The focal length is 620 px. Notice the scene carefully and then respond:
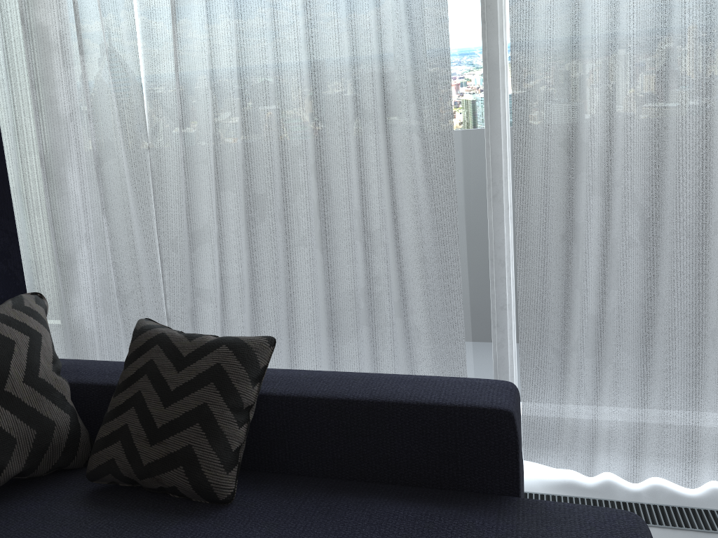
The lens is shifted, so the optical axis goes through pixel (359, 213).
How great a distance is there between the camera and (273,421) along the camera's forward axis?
1.54 metres

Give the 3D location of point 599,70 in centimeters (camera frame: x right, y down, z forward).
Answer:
(70, -42, 180)

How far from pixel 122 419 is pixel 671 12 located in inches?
69.5

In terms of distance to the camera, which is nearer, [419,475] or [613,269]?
[419,475]

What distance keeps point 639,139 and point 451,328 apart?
2.71ft

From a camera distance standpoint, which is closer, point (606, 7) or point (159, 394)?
point (159, 394)

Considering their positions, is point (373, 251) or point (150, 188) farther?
point (150, 188)

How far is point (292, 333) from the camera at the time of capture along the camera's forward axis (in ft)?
7.20

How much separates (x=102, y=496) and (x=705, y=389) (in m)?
1.66

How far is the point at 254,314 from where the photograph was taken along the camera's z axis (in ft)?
7.25

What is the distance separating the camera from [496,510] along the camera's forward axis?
4.37ft

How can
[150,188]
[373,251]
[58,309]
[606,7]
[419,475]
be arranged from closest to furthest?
[419,475] < [606,7] < [373,251] < [150,188] < [58,309]

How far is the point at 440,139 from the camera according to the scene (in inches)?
78.1

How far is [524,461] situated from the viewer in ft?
6.84

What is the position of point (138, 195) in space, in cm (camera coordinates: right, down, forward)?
(-82, -7, 230)

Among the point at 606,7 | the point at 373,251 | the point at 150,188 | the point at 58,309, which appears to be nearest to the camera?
the point at 606,7

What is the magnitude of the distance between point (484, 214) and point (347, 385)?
83 cm

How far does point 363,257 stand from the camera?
2093 millimetres

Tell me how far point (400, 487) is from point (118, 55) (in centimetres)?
175

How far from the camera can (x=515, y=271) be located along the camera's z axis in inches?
84.4

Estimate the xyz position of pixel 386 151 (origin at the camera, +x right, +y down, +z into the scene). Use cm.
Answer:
(9, -20, 199)

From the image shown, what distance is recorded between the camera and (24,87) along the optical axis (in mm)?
2399

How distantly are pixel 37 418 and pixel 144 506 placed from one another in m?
0.36
